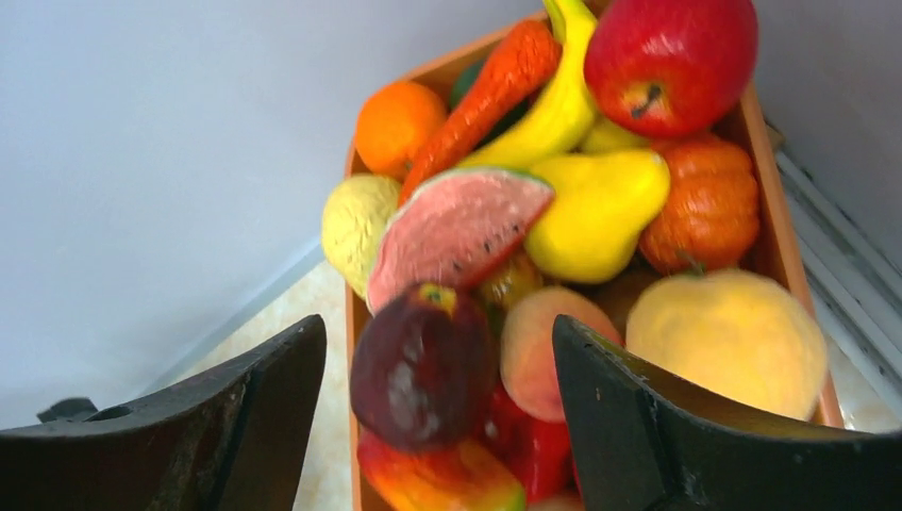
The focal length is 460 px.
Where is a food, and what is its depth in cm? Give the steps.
Location: (596, 208)
Edge pixels: (594, 284), (599, 153)
Span in pixels = sqrt((599 - 594)^2 + (284 - 153)^2) = 131 px
Actual span ≈ 6.9 cm
Depth = focal length * actual span / span in pixels = 460 * 6.9 / 131 = 24.2 cm
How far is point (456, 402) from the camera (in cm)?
20.4
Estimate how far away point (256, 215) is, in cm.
53.7
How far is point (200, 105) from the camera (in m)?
0.385
